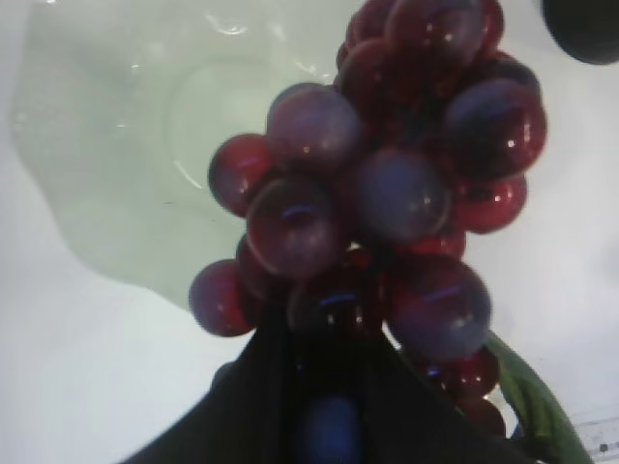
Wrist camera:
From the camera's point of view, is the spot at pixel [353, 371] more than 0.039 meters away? yes
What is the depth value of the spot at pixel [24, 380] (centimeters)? 30.2 centimeters
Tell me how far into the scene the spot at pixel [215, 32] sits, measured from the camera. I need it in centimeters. 29.5 centimeters
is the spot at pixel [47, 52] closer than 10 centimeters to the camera no
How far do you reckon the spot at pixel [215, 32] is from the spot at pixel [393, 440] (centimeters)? 27.9 centimeters
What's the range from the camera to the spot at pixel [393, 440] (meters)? 0.066 meters
